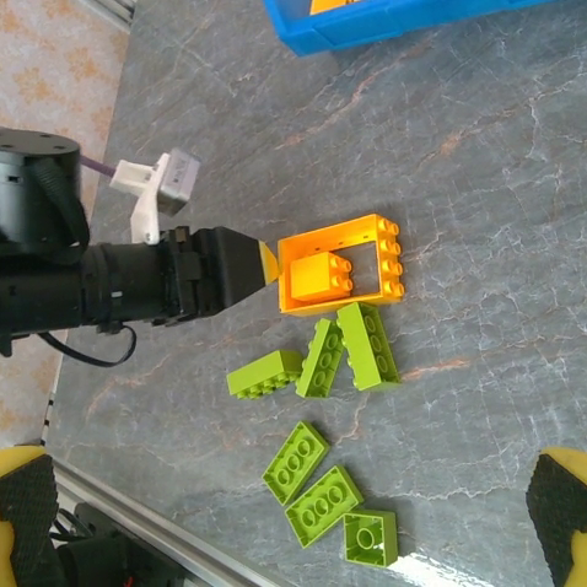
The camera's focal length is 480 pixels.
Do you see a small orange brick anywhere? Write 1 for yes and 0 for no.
1

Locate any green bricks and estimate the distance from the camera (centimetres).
column 322, row 354, 38 centimetres

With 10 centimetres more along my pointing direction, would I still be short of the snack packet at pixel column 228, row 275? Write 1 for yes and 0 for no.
Snack packet not visible.

